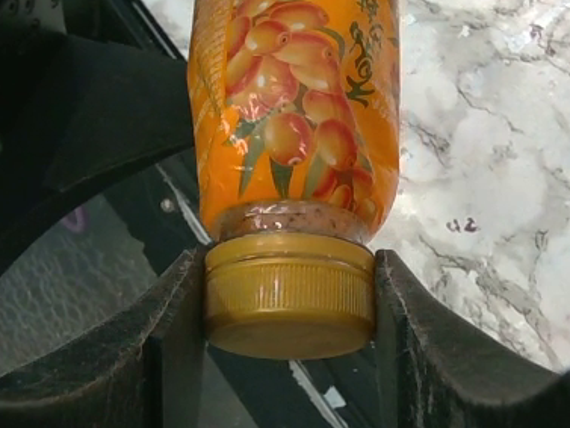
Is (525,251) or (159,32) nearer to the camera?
(525,251)

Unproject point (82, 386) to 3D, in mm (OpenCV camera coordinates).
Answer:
(-24, 20, 72)

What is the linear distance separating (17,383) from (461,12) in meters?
0.38

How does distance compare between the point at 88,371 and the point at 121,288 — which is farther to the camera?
the point at 121,288

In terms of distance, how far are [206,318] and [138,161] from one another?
3.23 inches

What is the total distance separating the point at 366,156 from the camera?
13.8cm

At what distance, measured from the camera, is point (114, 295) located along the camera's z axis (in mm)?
539

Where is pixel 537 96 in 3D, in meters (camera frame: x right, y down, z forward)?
(0.165, -0.077, 0.373)

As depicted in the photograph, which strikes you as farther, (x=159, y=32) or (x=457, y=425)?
(x=159, y=32)

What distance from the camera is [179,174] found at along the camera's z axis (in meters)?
0.50

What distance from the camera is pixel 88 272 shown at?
55.0 cm

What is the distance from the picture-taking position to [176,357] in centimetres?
11.0

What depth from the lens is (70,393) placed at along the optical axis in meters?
0.07

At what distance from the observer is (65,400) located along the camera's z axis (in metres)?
0.07

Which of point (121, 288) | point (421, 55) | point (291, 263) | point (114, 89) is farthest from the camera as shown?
point (121, 288)

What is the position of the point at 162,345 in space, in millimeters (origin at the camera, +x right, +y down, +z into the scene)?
(-20, 21, 100)

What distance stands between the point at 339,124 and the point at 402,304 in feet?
0.16

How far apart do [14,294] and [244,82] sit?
0.53m

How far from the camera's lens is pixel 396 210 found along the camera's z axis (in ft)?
1.38

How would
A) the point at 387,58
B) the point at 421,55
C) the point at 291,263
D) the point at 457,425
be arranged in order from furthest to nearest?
the point at 421,55, the point at 387,58, the point at 291,263, the point at 457,425

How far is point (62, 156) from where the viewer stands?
0.624ft

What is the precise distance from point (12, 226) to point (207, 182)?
2.85 inches

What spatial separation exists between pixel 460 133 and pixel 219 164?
0.30 m
